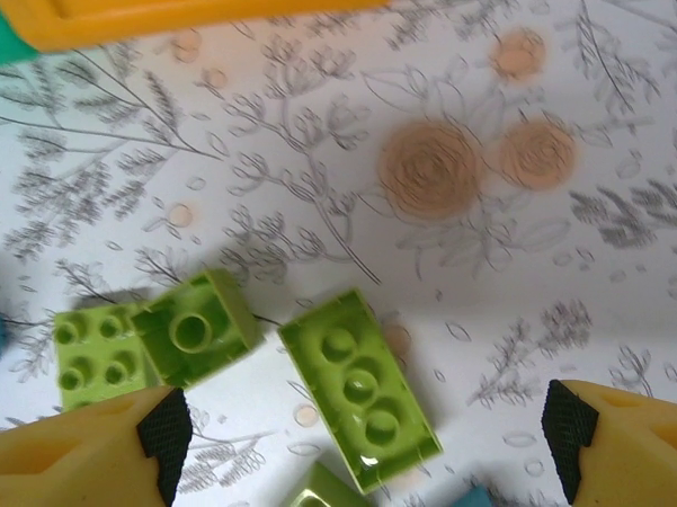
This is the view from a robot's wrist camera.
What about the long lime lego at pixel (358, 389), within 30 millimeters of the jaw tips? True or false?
false
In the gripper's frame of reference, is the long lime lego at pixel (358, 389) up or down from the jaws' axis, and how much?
down: 43 millimeters
